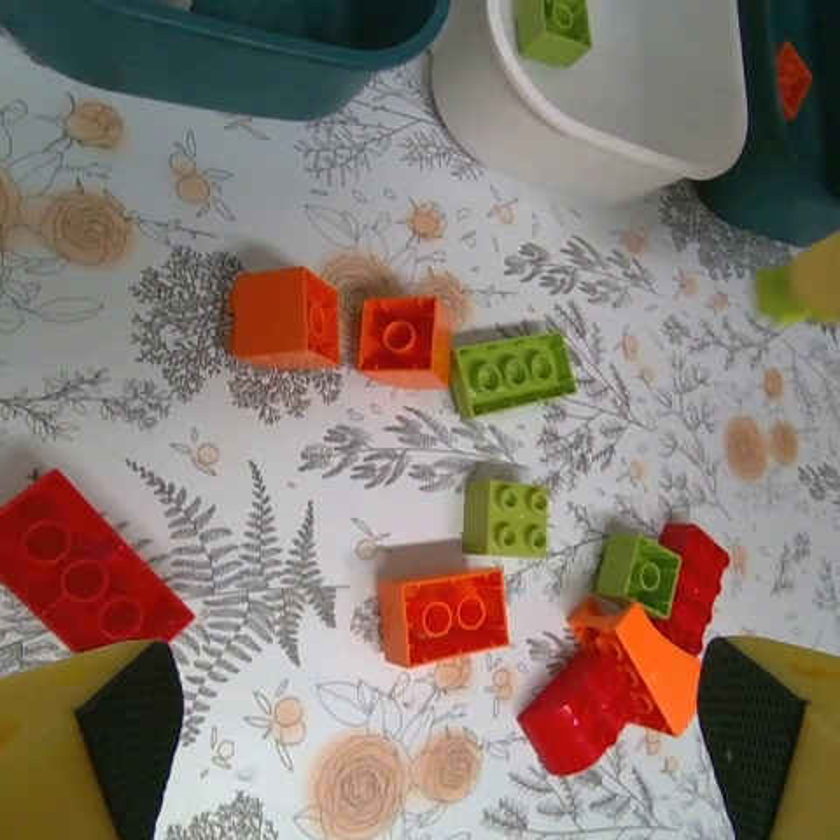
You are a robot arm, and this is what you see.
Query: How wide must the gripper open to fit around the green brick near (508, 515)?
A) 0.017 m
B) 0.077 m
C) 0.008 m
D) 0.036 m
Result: D) 0.036 m
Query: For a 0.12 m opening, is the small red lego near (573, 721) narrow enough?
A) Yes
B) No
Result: A) Yes
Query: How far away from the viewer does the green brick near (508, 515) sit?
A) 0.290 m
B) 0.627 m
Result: A) 0.290 m
